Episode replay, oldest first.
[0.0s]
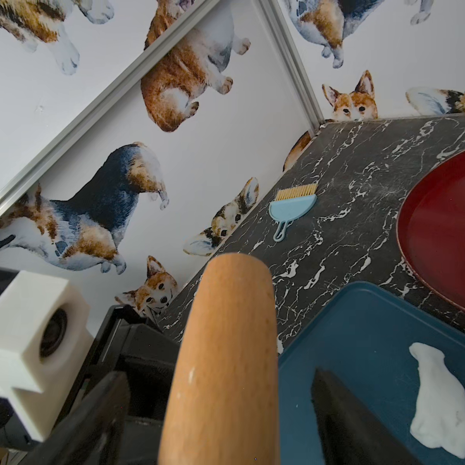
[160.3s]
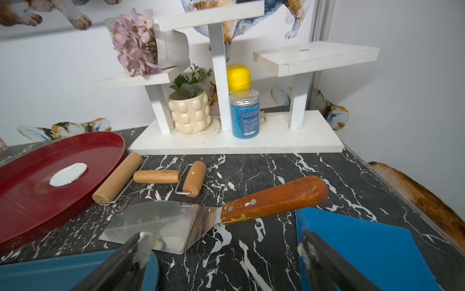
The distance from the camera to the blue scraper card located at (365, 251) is 6.9 inches.
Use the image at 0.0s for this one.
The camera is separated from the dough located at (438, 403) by 10.4 inches.
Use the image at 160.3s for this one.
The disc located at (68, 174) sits 17.2 inches from the gripper's fingertips.
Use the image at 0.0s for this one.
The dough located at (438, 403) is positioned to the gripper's right.
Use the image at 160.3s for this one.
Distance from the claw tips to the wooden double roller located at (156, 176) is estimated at 9.1 inches.
